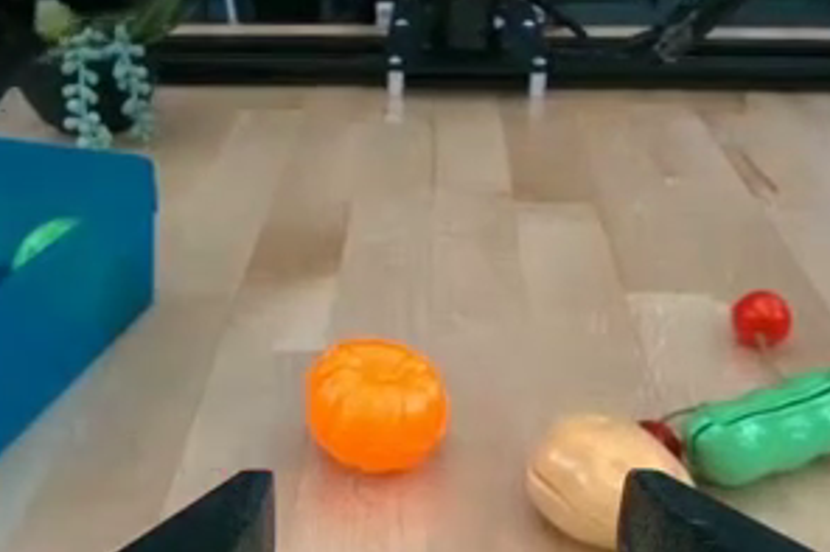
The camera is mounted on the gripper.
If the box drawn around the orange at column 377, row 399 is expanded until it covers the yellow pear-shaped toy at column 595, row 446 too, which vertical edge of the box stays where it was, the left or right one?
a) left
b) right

a) left

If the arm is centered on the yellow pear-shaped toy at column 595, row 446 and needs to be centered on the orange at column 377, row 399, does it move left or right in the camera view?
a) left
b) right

a) left

